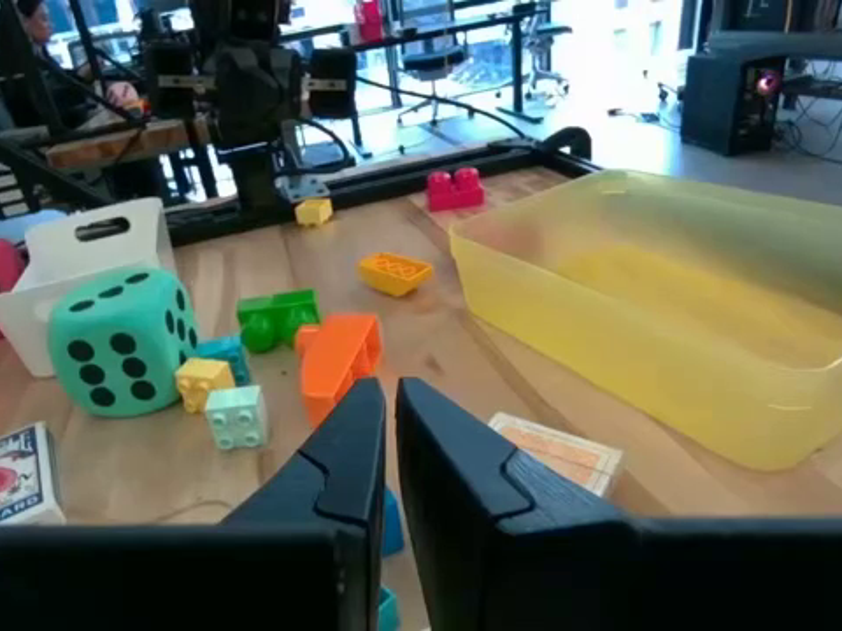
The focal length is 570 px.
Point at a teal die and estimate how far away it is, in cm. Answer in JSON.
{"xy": [123, 339], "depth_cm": 36.7}
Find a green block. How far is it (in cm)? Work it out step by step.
Position in the image: (271, 314)
Edges: (275, 296), (282, 341)
Size in pixels = √((282 - 275)² + (341 - 296)²) = 46 px
Real size ≈ 3.6 cm
Distance from the camera = focal length · real size / size in pixels = 570 · 3.6 / 46 = 44.6 cm
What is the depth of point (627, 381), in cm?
32.3
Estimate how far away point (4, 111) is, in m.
2.181
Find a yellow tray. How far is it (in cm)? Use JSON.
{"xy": [711, 295], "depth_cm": 41.2}
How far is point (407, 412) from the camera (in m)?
0.096
